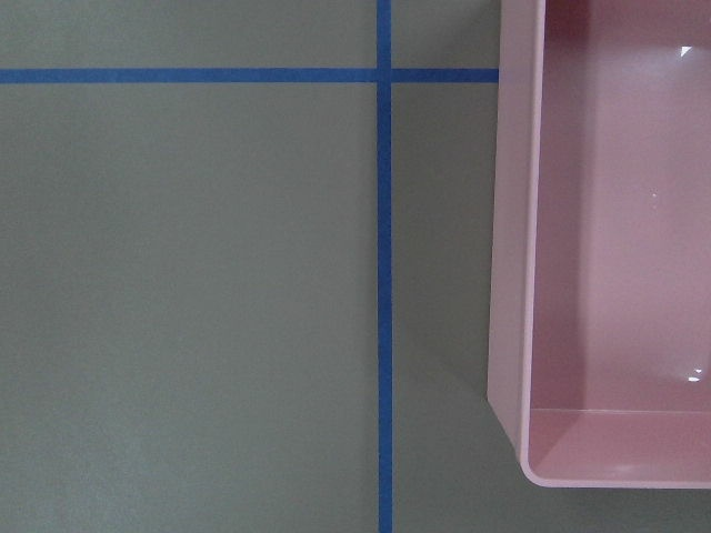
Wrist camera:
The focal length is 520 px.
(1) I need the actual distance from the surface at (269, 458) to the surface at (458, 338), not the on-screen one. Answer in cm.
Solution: 16.1cm
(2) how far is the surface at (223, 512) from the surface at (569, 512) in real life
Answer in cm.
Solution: 25.1cm
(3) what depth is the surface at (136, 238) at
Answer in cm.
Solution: 36.5cm
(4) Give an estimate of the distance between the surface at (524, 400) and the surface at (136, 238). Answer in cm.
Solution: 27.6cm
